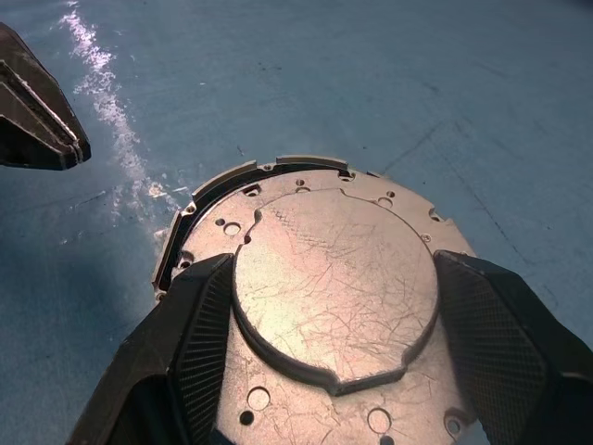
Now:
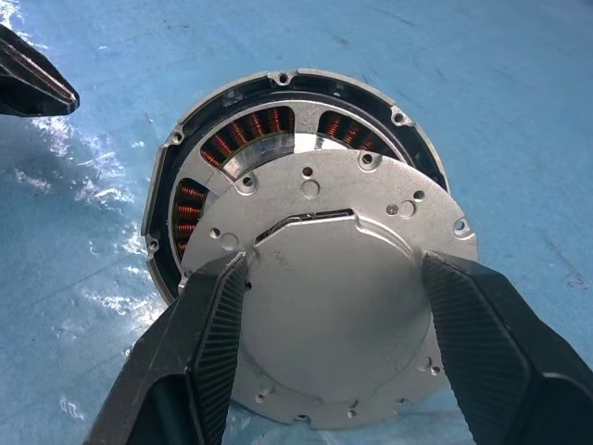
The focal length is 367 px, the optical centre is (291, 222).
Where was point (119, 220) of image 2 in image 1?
hidden
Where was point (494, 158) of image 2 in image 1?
out of view
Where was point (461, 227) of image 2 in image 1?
moved
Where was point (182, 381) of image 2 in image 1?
on the gripper
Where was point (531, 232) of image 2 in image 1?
out of view
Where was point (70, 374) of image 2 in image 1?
hidden
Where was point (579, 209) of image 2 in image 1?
out of view
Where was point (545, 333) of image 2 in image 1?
on the gripper
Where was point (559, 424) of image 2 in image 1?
on the gripper
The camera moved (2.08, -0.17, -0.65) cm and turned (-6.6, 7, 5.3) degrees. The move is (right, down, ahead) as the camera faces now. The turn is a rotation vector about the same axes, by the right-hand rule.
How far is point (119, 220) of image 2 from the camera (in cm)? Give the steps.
In image 1: hidden, so can't triangulate
Depth ≈ 16.4 cm
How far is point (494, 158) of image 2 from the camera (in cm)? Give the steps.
In image 1: out of view, so can't triangulate
Depth ≈ 21.0 cm
